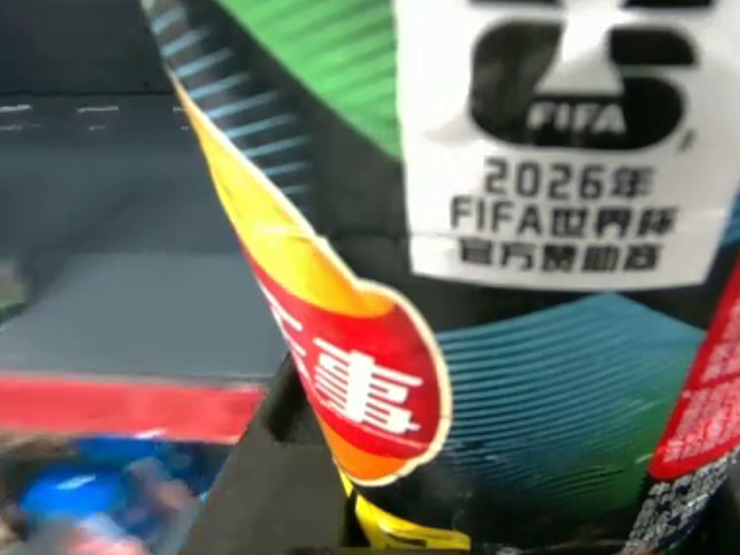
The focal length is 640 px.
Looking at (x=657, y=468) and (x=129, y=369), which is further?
(x=129, y=369)

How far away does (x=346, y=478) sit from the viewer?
0.263 ft

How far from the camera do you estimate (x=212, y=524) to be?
78 mm

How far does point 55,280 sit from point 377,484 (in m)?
0.534

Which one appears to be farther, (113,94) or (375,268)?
(113,94)

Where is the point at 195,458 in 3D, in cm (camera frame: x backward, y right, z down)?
(-80.5, -20.6, 22.0)

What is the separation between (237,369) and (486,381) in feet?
1.296

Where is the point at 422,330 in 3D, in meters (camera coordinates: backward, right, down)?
(-0.051, 0.004, 0.004)

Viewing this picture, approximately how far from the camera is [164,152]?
645mm

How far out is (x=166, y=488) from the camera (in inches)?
31.77

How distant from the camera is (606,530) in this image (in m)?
0.067

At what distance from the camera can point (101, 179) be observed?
2.075ft

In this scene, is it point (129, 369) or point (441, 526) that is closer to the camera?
point (441, 526)

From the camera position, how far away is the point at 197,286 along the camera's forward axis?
50.2cm

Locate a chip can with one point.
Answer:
(585, 154)

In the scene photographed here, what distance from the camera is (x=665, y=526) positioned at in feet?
0.226

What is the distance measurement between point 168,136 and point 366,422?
2.053 feet

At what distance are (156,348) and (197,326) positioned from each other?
0.098ft
